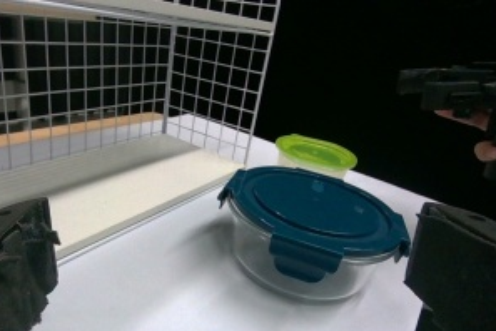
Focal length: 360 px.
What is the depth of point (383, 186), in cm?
56.7
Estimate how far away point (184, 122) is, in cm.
70.4
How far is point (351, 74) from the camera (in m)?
0.838
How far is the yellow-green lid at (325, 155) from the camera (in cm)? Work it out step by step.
Physical size ≈ 10.3 cm
Endpoints: (275, 143), (356, 163)
Size in the image = √((356 − 275)² + (163 − 143)²) = 83 px
Depth = focal length × physical size / size in the image = 360 × 10.3 / 83 = 44.7 cm
